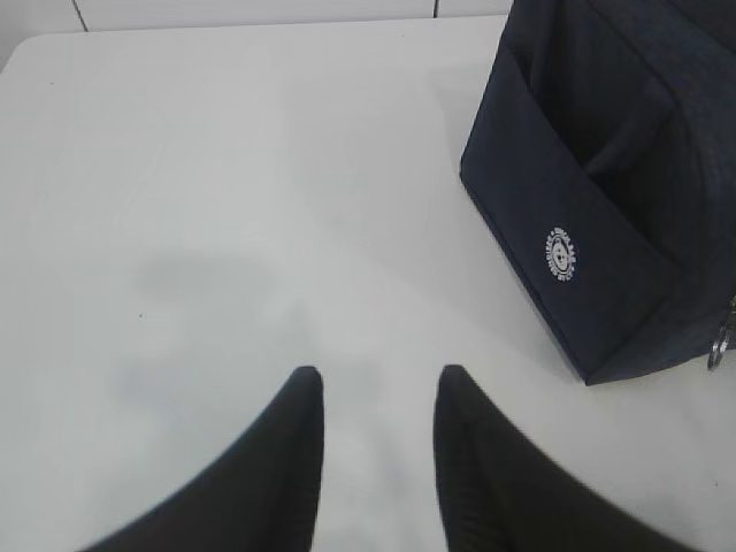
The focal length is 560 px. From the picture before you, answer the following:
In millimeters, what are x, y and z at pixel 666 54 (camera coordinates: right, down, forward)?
(123, -86, 237)

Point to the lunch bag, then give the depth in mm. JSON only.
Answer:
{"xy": [598, 220], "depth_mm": 286}

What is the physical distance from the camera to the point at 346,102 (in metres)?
0.509

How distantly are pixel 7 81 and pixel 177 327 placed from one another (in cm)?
31.8

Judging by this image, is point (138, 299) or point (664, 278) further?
point (138, 299)

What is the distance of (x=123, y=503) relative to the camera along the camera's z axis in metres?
0.291

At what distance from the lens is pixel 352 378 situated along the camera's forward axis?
340mm

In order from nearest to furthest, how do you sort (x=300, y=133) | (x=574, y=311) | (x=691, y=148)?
(x=691, y=148)
(x=574, y=311)
(x=300, y=133)

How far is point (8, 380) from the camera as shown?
329 millimetres

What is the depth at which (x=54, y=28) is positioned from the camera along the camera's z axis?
55.6cm

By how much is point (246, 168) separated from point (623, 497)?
0.340 meters

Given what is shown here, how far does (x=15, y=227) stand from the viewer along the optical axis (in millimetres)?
399

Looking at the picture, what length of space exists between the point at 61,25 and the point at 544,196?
0.501 meters

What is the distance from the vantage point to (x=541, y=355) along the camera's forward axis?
35.7cm

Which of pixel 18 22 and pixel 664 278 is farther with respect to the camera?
pixel 18 22

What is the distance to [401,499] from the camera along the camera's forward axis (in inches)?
11.75

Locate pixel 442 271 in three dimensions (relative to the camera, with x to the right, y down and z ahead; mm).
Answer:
(49, 8, 394)

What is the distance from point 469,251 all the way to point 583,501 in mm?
341
